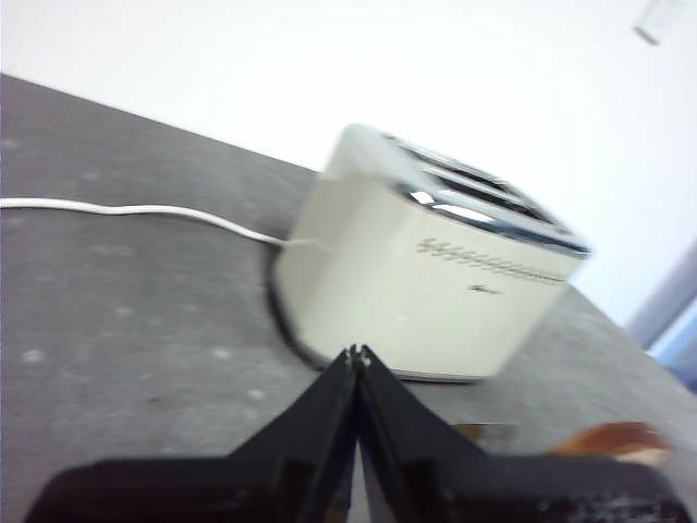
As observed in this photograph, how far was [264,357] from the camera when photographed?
40.4 centimetres

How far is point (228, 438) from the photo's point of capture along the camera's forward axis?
12.74 inches

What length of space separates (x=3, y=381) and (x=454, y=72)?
79.2 cm

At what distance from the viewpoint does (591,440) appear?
0.267 meters

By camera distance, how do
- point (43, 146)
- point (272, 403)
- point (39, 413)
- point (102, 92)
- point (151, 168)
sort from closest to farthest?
point (39, 413) → point (272, 403) → point (43, 146) → point (151, 168) → point (102, 92)

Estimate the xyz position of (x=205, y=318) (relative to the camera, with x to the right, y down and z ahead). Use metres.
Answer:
(-0.126, 0.047, 0.411)

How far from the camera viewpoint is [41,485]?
0.250 meters

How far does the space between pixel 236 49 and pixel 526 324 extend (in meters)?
0.548

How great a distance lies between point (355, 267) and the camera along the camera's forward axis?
37.2 cm

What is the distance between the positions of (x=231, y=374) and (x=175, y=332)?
5.5cm

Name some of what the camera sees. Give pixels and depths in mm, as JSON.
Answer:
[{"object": "table", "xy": [120, 326], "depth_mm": 361}, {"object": "toaster", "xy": [436, 295], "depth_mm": 390}]

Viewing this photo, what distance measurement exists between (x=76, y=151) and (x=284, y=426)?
0.560 m

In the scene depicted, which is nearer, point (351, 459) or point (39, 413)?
point (351, 459)

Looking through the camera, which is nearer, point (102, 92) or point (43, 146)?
point (43, 146)

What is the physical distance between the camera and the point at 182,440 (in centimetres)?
30.7

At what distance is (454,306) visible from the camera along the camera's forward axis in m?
0.406

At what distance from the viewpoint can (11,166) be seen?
0.464 metres

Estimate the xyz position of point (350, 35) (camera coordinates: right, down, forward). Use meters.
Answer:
(-0.010, -0.346, 0.758)
